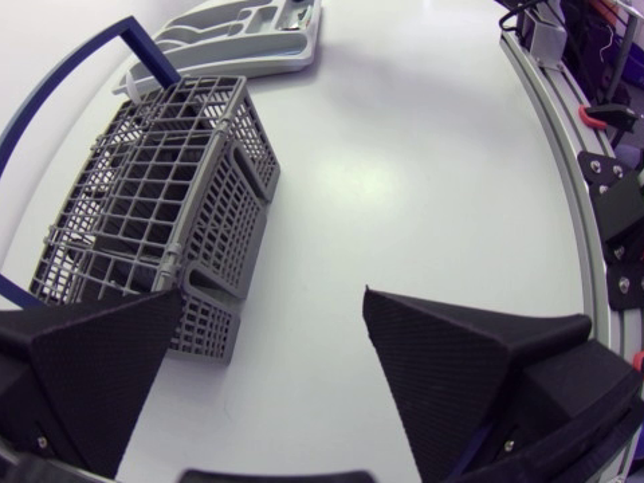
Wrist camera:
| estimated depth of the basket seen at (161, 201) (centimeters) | 16.5 |
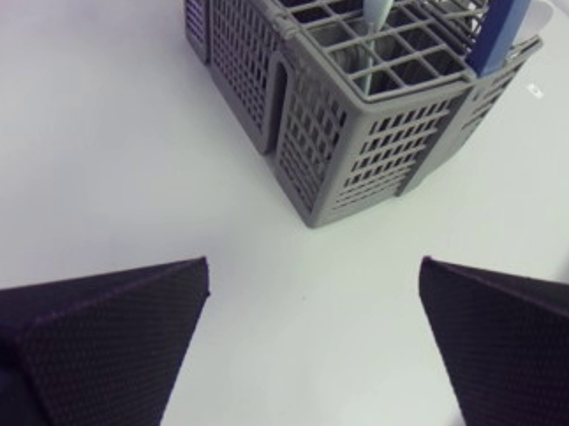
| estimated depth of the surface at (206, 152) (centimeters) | 26.6 |
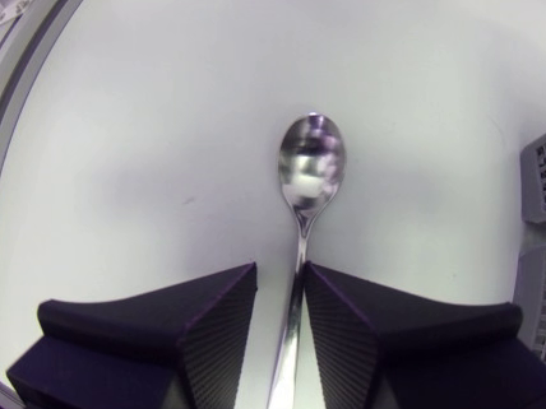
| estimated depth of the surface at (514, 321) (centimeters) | 3.5 |
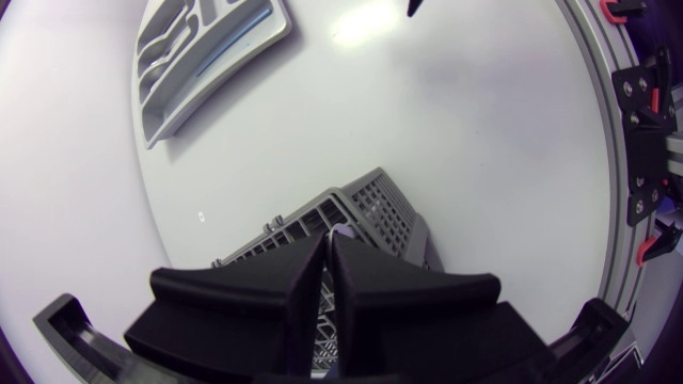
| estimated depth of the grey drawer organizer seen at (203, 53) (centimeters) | 30.7 |
